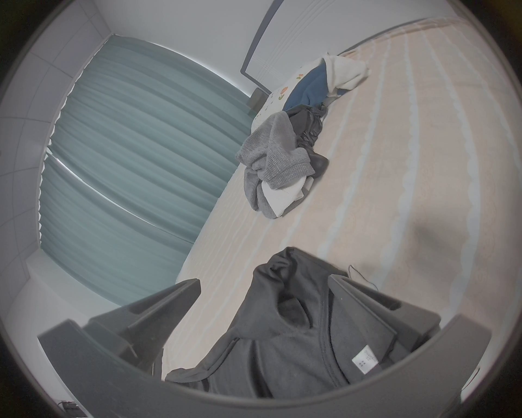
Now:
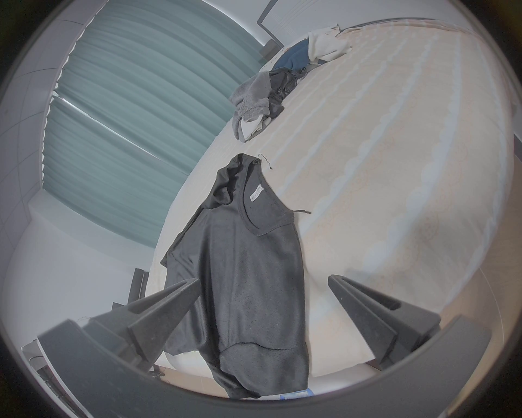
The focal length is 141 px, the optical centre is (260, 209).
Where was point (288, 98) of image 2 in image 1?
[323, 143]
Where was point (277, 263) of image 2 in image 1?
out of view
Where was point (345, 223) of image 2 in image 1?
out of view
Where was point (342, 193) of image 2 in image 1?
out of view
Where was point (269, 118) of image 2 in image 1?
[311, 179]
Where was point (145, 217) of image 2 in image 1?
[148, 289]
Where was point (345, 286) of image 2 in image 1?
on the gripper
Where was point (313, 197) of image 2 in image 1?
out of view
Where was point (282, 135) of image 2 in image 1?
[368, 215]
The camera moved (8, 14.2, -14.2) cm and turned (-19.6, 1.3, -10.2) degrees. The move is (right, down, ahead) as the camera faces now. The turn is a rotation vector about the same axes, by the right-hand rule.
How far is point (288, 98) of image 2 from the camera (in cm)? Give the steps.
Match in image 1: (323, 143)
Lens distortion: too large to triangulate
Estimated depth ~ 37.2 cm
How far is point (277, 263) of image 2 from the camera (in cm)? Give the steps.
Match in image 1: out of view, so can't triangulate
Estimated depth ~ 15.0 cm
